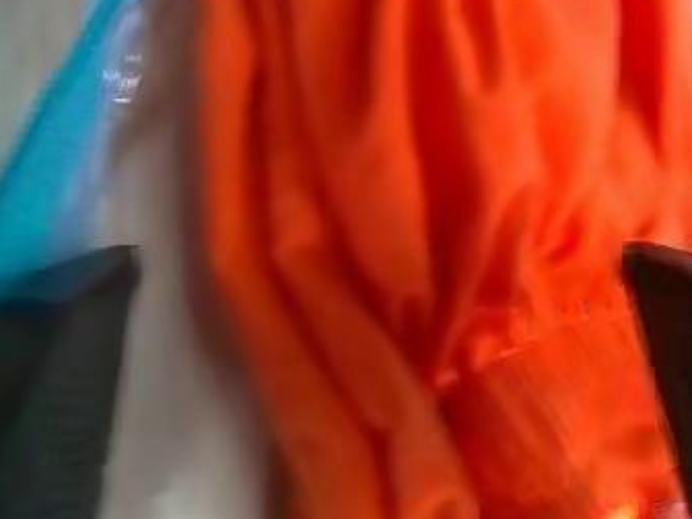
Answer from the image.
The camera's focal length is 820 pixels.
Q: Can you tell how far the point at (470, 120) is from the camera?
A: 10.5 cm
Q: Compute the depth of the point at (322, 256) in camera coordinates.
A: 10.3 cm
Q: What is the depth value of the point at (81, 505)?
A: 7.9 cm
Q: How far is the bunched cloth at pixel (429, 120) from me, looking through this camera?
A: 10.6 cm
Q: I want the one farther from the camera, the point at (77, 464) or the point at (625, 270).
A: the point at (625, 270)
